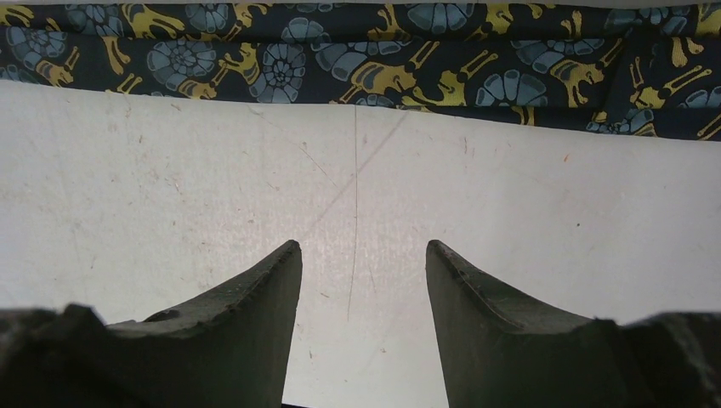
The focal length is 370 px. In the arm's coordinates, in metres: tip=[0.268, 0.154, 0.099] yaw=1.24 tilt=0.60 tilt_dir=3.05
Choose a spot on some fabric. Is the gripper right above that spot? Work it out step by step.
Fabric: pixel (566, 67)
Where the gripper would land: (386, 189)
Gap right in the image: about 0.095 m
Gap up in the image: about 0.073 m
Image right, in the arm's axes = (cos(yaw), sin(yaw)) = (cos(1.24), sin(1.24)) = (0.325, 0.946)
Image up, in the arm's axes = (-sin(yaw), cos(yaw)) = (-0.946, 0.325)
Move = gap right * image right + gap up * image up = 0.095 * (0.325, 0.946) + 0.073 * (-0.946, 0.325) = (-0.038, 0.114) m
Target = tip + move = (0.268, 0.154) + (-0.038, 0.114) = (0.230, 0.268) m
Length of the move = sqrt((-0.038)^2 + 0.114^2) = 0.120 m
Lined up (within 0.02 m)? 0.120 >= 0.02, so no
